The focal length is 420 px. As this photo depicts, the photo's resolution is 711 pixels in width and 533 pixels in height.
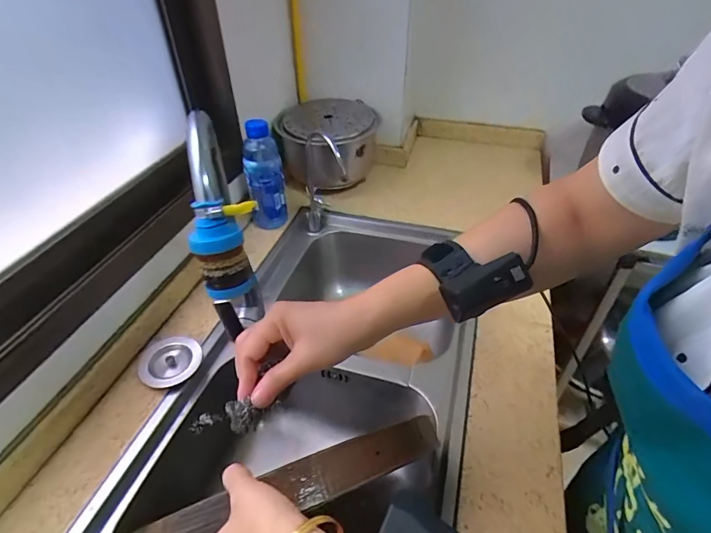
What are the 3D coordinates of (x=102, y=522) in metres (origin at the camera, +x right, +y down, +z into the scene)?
(-0.279, 0.282, 0.461)

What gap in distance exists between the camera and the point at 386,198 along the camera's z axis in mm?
993

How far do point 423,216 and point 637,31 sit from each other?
3.048 ft

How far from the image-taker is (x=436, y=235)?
874 mm

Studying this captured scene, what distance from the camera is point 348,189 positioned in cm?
96.3

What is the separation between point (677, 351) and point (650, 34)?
1.472 m

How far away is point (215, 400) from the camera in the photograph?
639 mm

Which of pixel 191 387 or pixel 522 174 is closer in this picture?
pixel 191 387

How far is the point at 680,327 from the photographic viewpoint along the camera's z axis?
0.222 meters

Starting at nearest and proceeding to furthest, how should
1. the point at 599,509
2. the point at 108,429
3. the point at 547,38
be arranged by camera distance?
1. the point at 599,509
2. the point at 108,429
3. the point at 547,38

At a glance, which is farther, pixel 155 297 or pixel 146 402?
pixel 155 297

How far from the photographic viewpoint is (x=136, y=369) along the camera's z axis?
60.0 cm

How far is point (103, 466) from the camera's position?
50.0 centimetres

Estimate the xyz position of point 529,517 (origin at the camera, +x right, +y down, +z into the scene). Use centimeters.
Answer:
(18.6, 26.8, 44.7)

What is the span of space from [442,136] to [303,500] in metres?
0.998

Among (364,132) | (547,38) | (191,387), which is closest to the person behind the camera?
(191,387)

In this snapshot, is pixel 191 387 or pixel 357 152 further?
pixel 357 152

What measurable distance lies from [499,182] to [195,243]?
0.890 m

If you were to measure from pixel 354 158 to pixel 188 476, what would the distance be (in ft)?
2.141

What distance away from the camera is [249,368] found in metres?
0.354

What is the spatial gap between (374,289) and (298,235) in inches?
22.05

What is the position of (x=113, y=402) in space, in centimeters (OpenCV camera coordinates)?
(-32.6, 18.3, 56.4)

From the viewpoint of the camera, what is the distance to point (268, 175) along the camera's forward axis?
79.6cm
